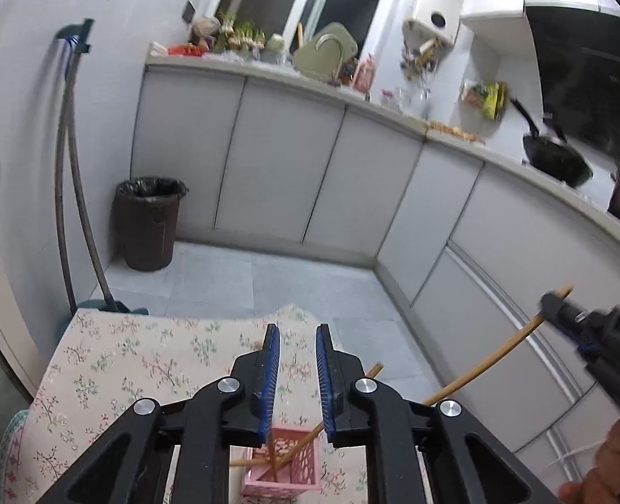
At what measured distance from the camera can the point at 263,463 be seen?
21.8cm

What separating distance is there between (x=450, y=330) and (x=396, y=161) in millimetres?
747

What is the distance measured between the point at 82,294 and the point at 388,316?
117.7cm

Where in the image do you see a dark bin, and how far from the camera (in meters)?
[149, 223], 0.807 meters

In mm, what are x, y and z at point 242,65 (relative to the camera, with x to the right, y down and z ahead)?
(-236, -681, 809)

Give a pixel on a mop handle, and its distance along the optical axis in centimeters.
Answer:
[78,188], 40.4 centimeters

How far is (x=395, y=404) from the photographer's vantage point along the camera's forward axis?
68 mm

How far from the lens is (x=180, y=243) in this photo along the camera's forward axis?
1.15 metres

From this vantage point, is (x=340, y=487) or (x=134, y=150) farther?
(x=134, y=150)

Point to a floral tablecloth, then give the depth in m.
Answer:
(130,367), 0.328 m

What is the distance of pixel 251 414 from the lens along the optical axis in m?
0.07

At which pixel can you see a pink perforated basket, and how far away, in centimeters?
(282, 473), 25.8 centimeters

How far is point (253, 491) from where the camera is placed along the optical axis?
22.0 centimetres

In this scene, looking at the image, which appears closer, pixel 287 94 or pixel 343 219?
pixel 287 94

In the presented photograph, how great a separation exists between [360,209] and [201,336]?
981mm

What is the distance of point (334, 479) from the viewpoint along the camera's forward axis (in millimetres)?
285

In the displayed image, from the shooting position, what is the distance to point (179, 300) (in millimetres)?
849

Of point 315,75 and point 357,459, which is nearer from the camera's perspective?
point 357,459

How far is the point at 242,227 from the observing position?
3.868ft

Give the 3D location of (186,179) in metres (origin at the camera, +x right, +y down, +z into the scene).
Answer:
(-0.494, -0.298, 1.003)

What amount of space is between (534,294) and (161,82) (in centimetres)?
140.6
